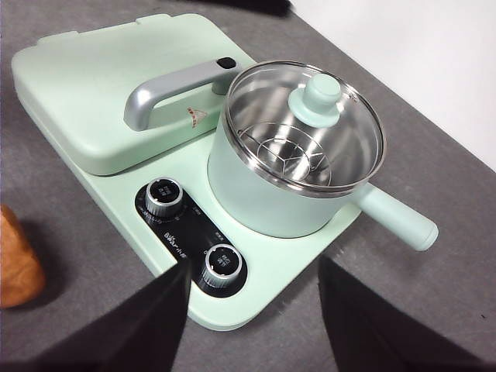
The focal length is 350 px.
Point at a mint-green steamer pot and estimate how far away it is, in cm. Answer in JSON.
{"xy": [298, 149], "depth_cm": 38.2}
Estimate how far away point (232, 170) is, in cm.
31.2
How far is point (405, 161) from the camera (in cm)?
56.8
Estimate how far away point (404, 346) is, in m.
0.070
